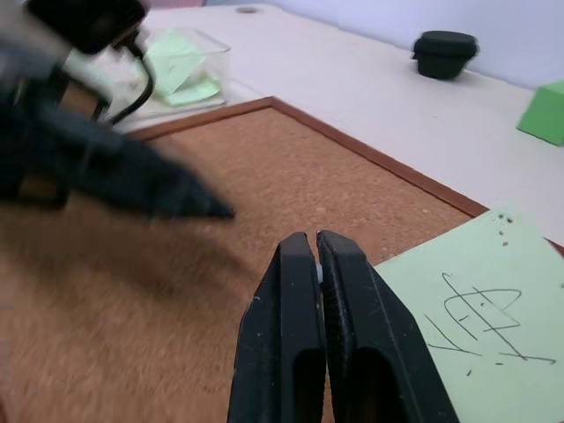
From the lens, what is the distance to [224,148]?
275 millimetres

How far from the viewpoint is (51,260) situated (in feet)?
0.561

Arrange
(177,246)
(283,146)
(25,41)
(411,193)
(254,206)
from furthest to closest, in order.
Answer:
(283,146)
(411,193)
(254,206)
(177,246)
(25,41)

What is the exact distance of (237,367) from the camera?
2.31 inches

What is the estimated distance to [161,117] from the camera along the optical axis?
1.061ft

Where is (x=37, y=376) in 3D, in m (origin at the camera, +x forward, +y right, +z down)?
(0.128, -0.090, 0.062)

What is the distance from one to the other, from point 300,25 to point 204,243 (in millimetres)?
670

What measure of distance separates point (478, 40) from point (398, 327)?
2.125ft

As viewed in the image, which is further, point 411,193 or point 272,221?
point 411,193

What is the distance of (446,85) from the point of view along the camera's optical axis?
48.8cm

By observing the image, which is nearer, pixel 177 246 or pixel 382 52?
pixel 177 246

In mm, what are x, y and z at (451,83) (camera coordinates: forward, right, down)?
(497, 252, -186)

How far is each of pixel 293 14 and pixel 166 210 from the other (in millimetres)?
821

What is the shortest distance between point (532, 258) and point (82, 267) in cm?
23.9

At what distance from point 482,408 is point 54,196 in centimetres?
18.6

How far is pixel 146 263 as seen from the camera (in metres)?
0.176

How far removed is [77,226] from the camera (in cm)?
19.1

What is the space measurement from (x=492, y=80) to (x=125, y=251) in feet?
1.898

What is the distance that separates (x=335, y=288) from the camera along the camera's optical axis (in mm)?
72

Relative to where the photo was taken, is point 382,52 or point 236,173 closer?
point 236,173

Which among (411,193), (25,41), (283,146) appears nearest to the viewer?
(25,41)

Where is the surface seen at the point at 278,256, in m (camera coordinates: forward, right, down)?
(0.082, 0.000, 0.010)

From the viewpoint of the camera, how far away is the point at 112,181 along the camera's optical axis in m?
0.119
